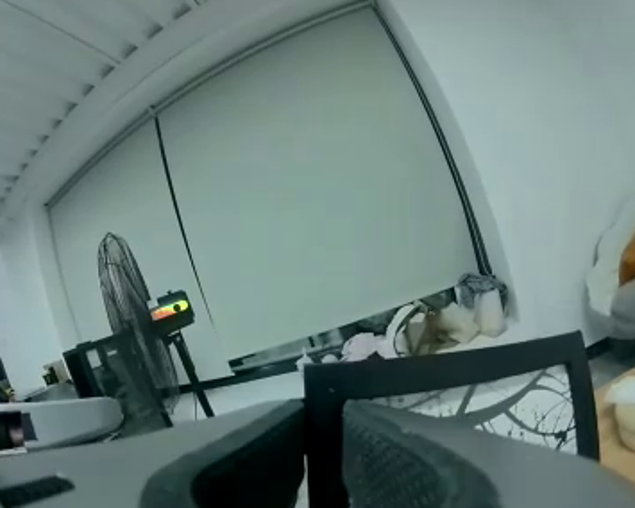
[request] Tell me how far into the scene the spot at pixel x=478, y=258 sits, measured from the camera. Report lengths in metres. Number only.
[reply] 1.41
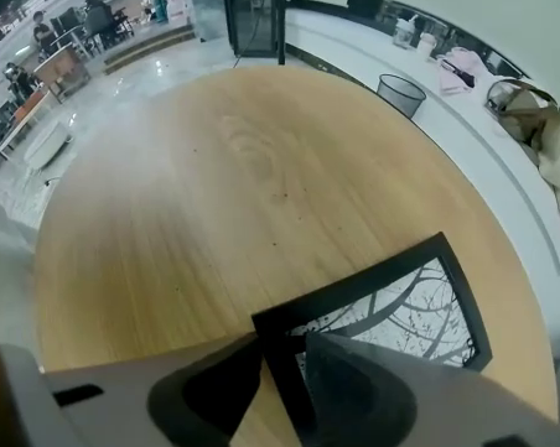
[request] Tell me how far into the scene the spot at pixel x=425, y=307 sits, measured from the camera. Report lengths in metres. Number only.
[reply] 0.10
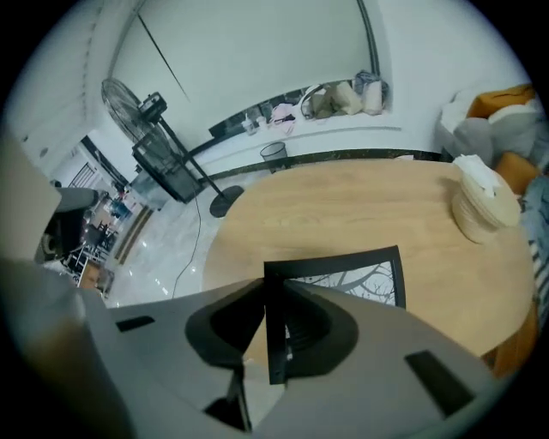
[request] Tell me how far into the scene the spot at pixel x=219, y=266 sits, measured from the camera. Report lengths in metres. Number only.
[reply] 0.29
